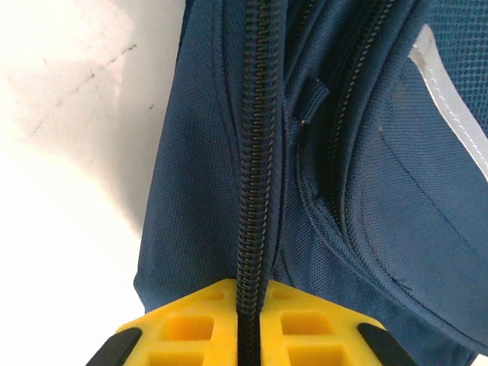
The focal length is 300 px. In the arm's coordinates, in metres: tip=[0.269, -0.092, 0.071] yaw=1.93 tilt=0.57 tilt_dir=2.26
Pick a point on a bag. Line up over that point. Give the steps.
Bag: at (377, 230)
Where the gripper would land: (232, 277)
Offset right in the picture ≈ 0.060 m
Offset up in the picture ≈ 0.006 m
Picture right, in the arm's axes = (cos(yaw), sin(yaw)) = (cos(1.93), sin(1.93)) = (-0.352, 0.936)
Picture up, in the arm's axes = (-sin(yaw), cos(yaw)) = (-0.936, -0.352)
Move = offset right × picture right + offset up × picture up = 0.060 × (-0.352, 0.936) + 0.006 × (-0.936, -0.352) = (-0.027, 0.054) m
New position = tip + move = (0.269, -0.092) + (-0.027, 0.054) = (0.242, -0.038) m
Length of the move = √((-0.027)² + 0.054²) = 0.060 m
Already lined up (within 0.02 m)? 0.060 ≥ 0.02, so no
